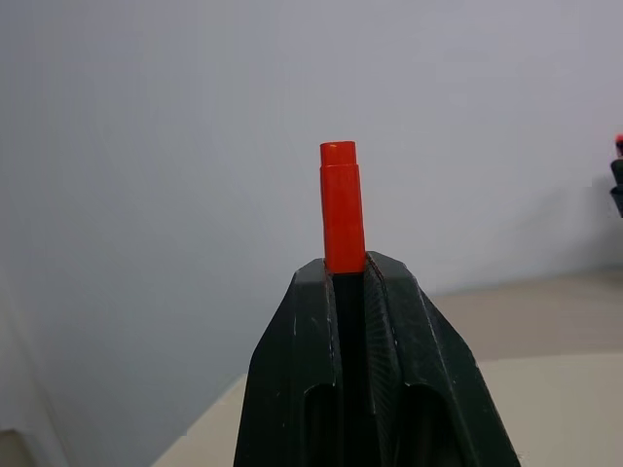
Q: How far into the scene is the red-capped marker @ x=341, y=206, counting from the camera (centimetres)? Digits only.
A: 9.6
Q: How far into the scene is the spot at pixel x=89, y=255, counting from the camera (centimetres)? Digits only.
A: 83.9
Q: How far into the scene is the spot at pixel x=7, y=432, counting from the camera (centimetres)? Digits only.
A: 84.3
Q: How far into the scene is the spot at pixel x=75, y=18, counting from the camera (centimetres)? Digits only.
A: 74.8
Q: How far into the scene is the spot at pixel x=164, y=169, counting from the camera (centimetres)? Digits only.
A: 75.2
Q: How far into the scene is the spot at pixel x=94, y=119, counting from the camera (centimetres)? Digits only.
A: 76.7
